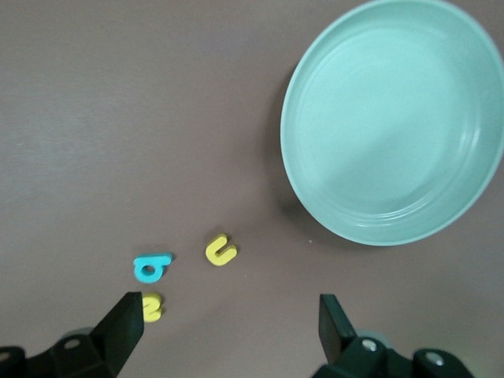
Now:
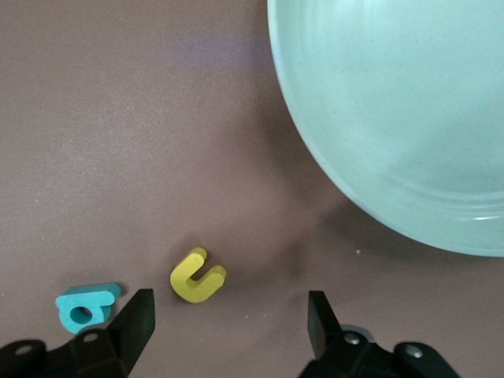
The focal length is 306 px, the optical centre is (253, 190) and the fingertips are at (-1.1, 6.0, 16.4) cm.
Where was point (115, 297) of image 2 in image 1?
[171, 260]
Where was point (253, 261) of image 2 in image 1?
[253, 243]
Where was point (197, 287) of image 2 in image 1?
[220, 256]
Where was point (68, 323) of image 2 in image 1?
[139, 275]
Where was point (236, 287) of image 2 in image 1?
[242, 257]
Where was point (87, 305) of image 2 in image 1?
[153, 264]
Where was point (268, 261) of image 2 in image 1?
[259, 243]
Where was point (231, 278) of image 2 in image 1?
[239, 252]
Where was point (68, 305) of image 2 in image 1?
[141, 263]
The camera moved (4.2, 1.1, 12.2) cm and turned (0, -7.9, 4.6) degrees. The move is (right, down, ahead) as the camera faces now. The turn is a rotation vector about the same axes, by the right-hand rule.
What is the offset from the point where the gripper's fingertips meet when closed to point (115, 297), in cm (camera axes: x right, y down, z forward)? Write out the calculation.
Same point in image 1: (171, 260)
Lens distortion: small
With the camera's turn undone = (171, 260) rotated by (0, 7.9, -4.6) degrees = (220, 263)
Disparity in x = 220 - 115 = 105 px
Pixels from centre = 220 - 253 = -33 px
Depth = (focal length · move right - pixels from centre · move ahead) / disparity = (306 · 4.2 - (-33) · 12.2) / 105 = (1285.2 - (-402.6)) / 105 = 1687.8 / 105 = 16.1 cm
Right of the camera ≈ -7.4 cm
Down from the camera ≈ 5.7 cm
Offset = (right, down, depth) - fingertips = (-7.4, 5.7, 16.1) - (-1.1, 6.0, 16.4) = (-6.3, -0.3, -0.3) cm
Would the fingertips close on that exact spot? no
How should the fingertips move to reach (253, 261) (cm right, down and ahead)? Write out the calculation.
Same point in image 1: (253, 243)
Lens distortion: small
With the camera's turn undone = (253, 243) rotated by (0, 7.9, -4.6) degrees = (300, 242)
Disparity in x = 300 - 253 = 47 px
Pixels from centre = 300 - 253 = 47 px
Depth = (focal length · move right - pixels from centre · move ahead) / disparity = (306 · 4.2 - 47 · 12.2) / 47 = (1285.2 - 573.4) / 47 = 711.8 / 47 = 15.1 cm
Right of the camera = (x - centre x) · depth / focal length = (253 - 253) · 15.1 / 306 = 0.0 cm
Down from the camera = (y - centre y) · depth / focal length = (261 - 190) · 15.1 / 306 = 3.5 cm
Offset = (right, down, depth) - fingertips = (0.0, 3.5, 15.1) - (-1.1, 6.0, 16.4) = (1.1, -2.5, -1.3) cm
Would the fingertips close on that exact spot? no
